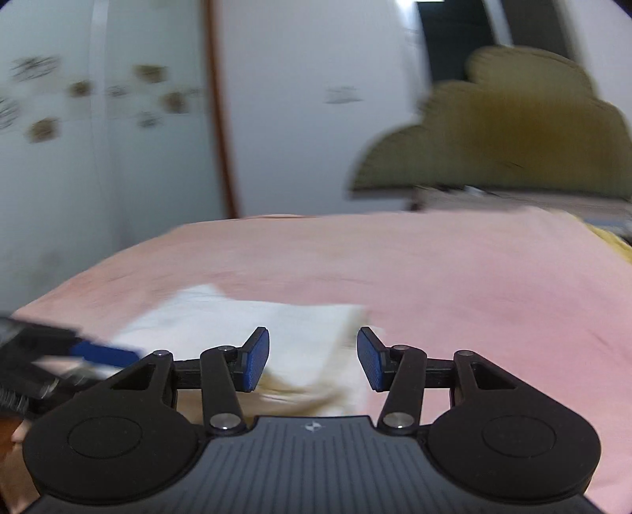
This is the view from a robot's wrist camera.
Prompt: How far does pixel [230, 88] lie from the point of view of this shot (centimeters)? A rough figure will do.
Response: about 155 cm

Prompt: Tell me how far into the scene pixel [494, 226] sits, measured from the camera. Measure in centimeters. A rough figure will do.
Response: about 61 cm

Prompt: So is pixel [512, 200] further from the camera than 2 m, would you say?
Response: no

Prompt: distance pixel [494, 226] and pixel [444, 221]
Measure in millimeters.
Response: about 132 mm

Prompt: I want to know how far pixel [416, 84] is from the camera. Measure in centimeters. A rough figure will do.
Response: about 124 cm

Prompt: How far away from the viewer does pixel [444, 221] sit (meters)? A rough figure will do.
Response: about 0.69 m

